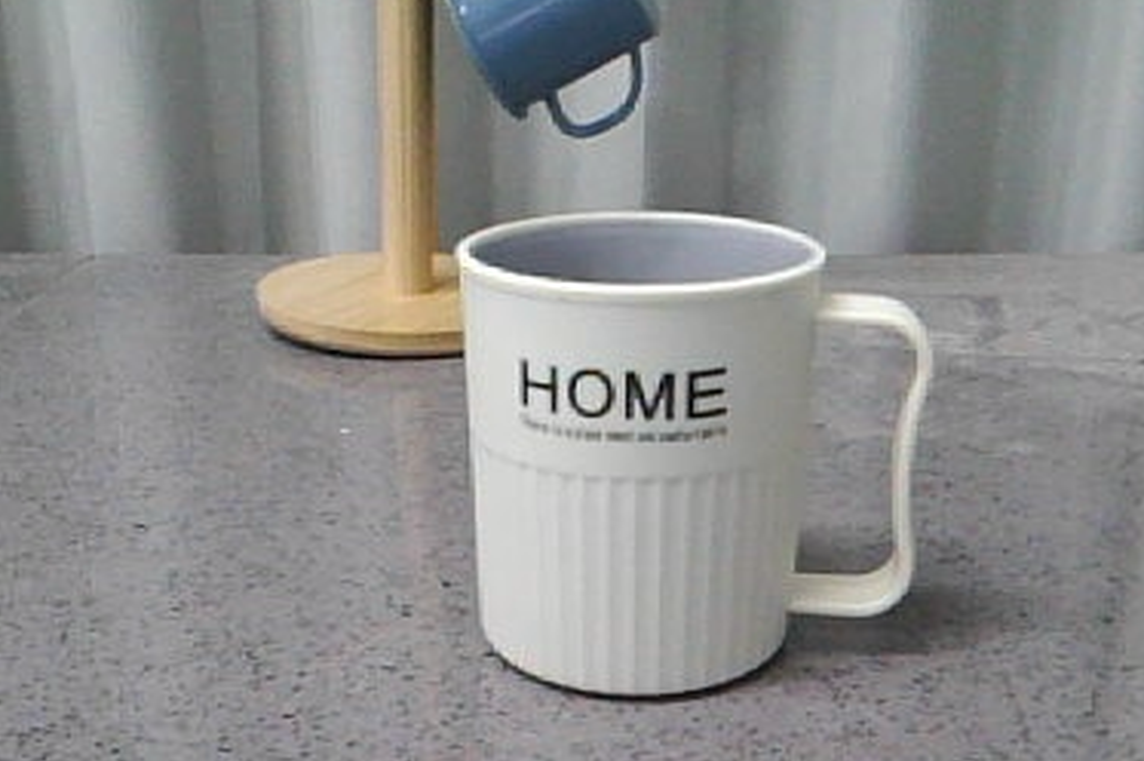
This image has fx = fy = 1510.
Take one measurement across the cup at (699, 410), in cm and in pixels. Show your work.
Physical size ≈ 11.5 cm
Endpoints: (689, 214), (715, 685)
Size in pixels = sqrt((715 - 689)^2 + (685 - 214)^2) = 472 px
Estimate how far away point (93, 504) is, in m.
0.450
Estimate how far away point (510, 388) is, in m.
0.321
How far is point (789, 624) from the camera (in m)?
0.379
